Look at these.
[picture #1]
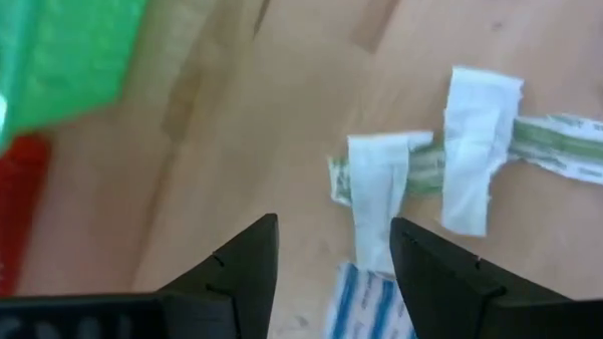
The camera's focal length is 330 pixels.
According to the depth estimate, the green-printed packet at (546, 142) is 4.5 inches from the camera.
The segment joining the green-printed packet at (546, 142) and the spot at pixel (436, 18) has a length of 2.4 inches.
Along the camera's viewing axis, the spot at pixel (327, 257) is 5.3 inches out.
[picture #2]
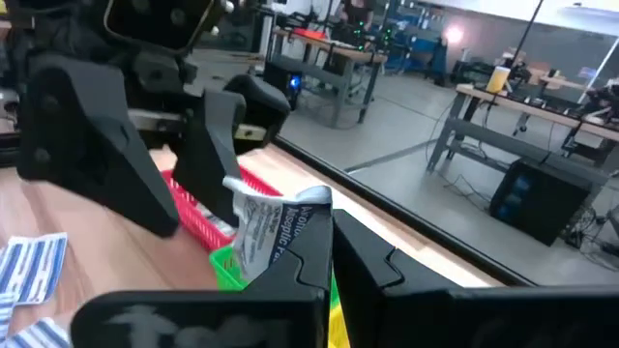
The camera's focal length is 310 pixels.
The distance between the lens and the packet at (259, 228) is 4.4 inches.
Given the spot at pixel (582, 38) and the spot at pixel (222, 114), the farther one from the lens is the spot at pixel (582, 38).
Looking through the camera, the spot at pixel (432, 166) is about 123.3 inches away.
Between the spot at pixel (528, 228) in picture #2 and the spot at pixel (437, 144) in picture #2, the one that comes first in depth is the spot at pixel (528, 228) in picture #2.
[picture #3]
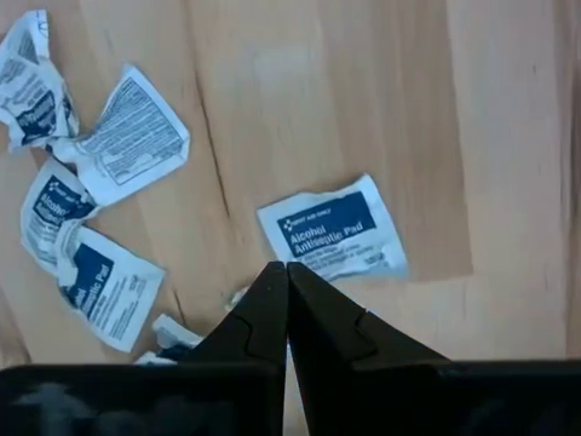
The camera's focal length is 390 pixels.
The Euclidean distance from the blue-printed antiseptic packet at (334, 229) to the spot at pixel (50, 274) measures 5.5 inches.
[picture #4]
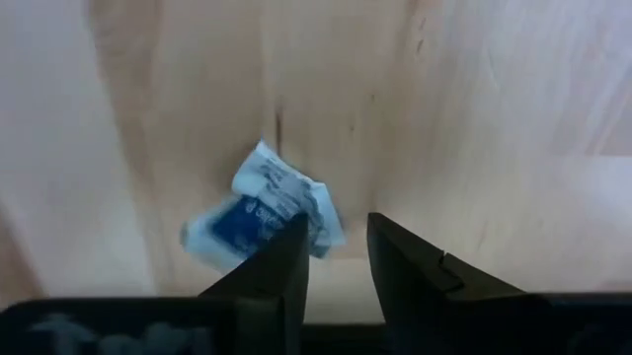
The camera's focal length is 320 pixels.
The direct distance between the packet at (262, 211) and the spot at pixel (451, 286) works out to 2.5 inches.
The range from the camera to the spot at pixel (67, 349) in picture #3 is 7.8 inches.
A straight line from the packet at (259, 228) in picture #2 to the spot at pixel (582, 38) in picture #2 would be 184.4 inches long.
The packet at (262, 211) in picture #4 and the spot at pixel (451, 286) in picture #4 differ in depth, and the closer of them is the spot at pixel (451, 286) in picture #4.
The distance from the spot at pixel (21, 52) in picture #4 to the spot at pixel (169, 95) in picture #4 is 1.5 inches.
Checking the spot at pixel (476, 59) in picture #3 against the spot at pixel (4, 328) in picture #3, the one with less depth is the spot at pixel (476, 59) in picture #3.
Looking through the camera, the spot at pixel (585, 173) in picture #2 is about 86.0 inches away.
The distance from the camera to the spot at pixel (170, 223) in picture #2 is 4.4 inches.
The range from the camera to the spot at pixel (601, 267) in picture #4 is 4.9 inches.
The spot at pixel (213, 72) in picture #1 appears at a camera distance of 5.1 inches.
